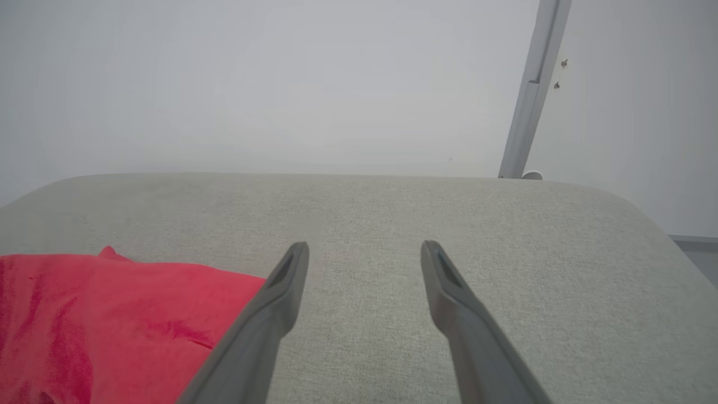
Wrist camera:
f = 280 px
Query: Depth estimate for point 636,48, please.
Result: around 18.5in
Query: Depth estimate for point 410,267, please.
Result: around 10.4in
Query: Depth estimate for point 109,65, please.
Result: around 20.9in
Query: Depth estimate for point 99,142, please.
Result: around 24.9in
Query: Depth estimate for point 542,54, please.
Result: around 19.3in
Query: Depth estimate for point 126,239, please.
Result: around 12.9in
